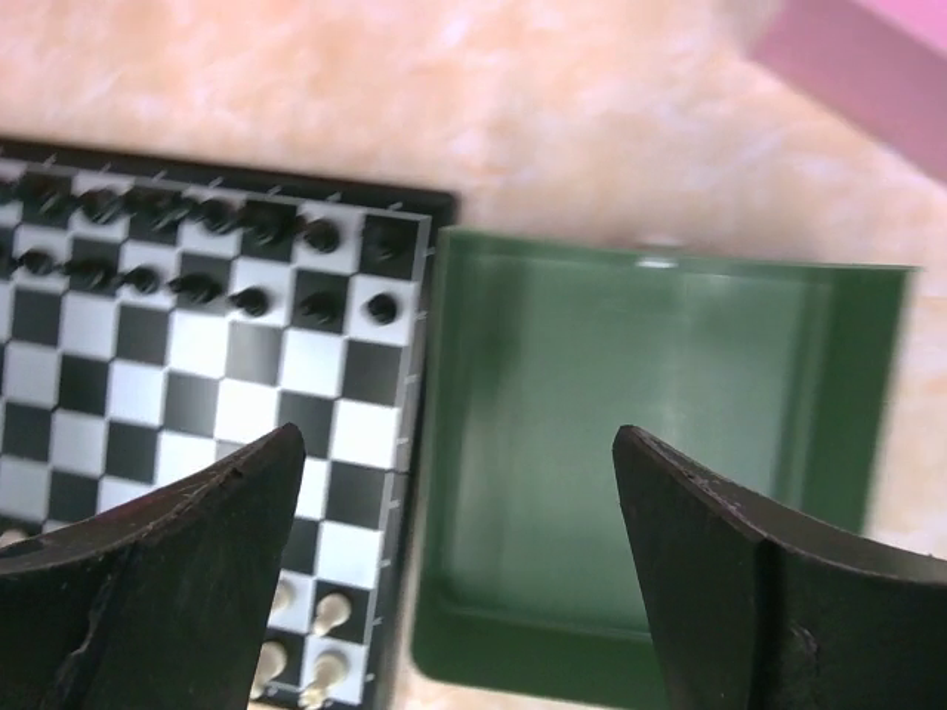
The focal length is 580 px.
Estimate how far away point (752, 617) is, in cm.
7.9
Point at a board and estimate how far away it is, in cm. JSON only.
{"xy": [193, 306], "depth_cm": 30.0}
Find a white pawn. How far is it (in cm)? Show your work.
Location: (333, 610)
Opposite edges: (313, 624), (348, 600)
Size in the image = sqrt((348 - 313)**2 + (624 - 600)**2) = 42 px
Actual size ~ 2.2 cm
Distance from the camera = focal length * actual size / size in the image = 580 * 2.2 / 42 = 30.4 cm
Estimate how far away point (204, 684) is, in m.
0.09
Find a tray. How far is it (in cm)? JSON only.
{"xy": [750, 363], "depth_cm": 28.5}
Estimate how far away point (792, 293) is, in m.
0.28
